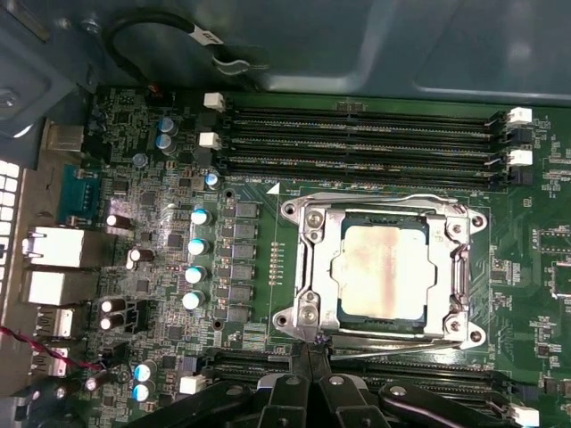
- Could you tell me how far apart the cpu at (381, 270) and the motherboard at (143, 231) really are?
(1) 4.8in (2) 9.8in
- 1
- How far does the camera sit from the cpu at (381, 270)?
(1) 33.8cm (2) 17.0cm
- 2
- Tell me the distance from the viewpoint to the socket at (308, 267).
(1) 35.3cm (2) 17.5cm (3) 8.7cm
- 2
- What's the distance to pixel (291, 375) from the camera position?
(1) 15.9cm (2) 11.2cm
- 2
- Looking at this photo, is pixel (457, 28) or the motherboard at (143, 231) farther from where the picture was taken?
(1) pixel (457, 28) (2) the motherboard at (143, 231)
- 2
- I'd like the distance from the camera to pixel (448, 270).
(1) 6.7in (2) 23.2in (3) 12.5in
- 1
